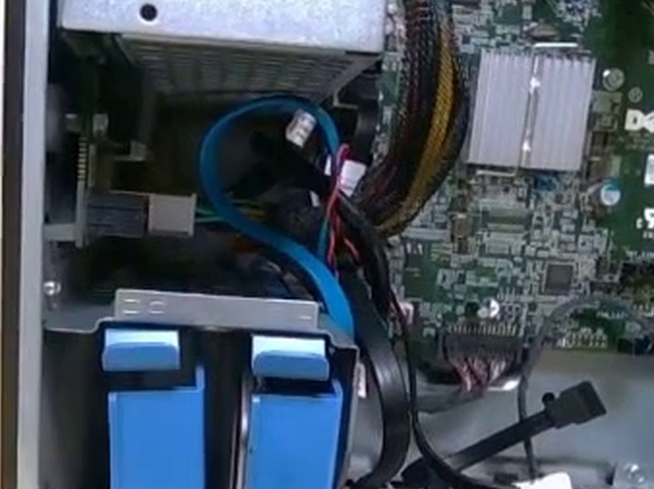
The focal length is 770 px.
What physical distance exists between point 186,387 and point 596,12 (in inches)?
8.98

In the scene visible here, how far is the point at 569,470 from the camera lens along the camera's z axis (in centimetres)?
33.0

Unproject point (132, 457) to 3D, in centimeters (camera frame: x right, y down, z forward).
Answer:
(-4.3, 4.7, 16.2)

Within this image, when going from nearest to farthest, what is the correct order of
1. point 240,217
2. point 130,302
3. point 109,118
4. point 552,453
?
point 130,302 < point 109,118 < point 240,217 < point 552,453

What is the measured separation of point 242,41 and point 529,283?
7.86 inches

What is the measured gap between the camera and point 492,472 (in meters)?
0.334

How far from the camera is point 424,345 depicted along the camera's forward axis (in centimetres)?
31.2

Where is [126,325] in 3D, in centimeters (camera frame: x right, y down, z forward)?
(-4.4, 1.8, 16.2)

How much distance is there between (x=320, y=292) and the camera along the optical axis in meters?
0.213

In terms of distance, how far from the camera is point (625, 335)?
325mm

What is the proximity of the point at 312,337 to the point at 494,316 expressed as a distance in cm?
16.3

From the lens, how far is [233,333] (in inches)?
6.71

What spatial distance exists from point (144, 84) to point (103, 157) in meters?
0.025

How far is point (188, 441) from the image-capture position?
0.538 ft

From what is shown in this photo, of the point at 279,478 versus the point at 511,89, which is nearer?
the point at 279,478

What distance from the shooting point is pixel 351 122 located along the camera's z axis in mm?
279

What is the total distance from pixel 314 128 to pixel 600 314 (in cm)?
16.4

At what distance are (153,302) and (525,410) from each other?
0.219m

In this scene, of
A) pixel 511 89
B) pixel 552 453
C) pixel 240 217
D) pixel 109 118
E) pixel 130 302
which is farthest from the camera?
pixel 552 453

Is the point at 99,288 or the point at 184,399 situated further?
the point at 99,288

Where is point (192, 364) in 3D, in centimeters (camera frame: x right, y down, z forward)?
(-3.0, 2.7, 16.8)

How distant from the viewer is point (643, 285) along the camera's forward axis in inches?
12.78
